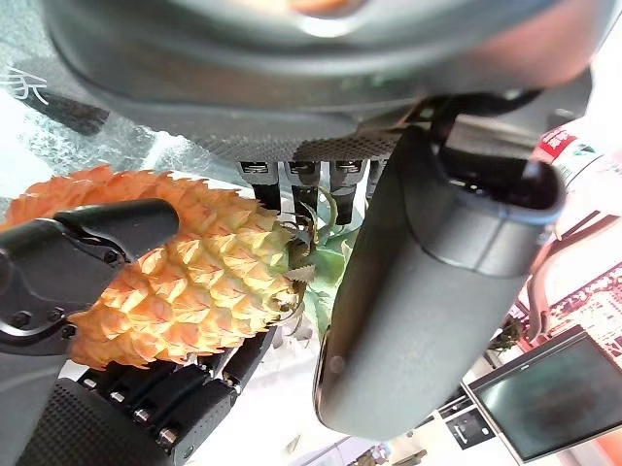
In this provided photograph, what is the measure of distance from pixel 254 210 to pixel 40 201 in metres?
0.09

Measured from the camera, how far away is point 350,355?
7.4cm

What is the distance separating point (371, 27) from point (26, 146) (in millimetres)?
280

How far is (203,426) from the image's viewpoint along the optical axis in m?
0.15

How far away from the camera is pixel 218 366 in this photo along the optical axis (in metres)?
0.17

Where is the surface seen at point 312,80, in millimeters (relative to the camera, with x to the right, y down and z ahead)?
(-2, -28, 49)

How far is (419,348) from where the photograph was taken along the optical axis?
6.5 cm

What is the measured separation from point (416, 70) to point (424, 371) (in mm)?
63

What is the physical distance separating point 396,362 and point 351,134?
0.06 meters

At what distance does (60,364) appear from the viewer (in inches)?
3.78

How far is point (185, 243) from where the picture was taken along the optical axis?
5.18 inches

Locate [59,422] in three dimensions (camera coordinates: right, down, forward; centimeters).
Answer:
(-10.8, 7.3, 11.9)

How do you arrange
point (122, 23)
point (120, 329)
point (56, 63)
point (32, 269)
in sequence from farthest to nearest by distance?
point (56, 63) → point (120, 329) → point (32, 269) → point (122, 23)

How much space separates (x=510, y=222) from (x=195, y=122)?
0.202 ft

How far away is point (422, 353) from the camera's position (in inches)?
2.60

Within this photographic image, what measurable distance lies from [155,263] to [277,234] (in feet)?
0.18

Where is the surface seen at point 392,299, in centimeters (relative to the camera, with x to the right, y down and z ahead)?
(1.4, 1.1, 6.1)

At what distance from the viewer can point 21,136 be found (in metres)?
0.20

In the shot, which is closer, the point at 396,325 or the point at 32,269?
the point at 396,325

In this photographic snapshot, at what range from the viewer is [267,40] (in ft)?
0.14

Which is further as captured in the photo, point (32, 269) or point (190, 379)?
point (190, 379)

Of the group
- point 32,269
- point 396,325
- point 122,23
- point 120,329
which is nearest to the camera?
point 122,23

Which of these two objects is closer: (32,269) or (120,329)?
(32,269)
